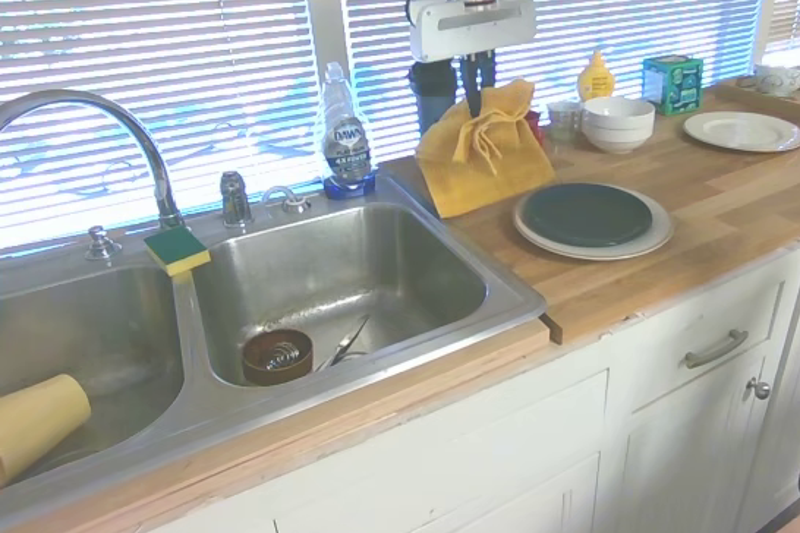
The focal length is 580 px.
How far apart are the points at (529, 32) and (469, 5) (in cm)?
11.9
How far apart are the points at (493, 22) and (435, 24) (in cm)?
9.2
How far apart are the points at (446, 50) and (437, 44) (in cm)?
1.6
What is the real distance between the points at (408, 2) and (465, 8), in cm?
8.1
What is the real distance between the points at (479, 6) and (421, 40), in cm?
9.5
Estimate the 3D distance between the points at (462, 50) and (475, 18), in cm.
4.8
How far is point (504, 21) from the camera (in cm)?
83.8
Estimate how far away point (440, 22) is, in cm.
78.6
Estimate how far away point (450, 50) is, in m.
0.80
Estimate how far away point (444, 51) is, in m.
0.80
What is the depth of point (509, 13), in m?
0.84
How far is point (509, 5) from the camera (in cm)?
83.6
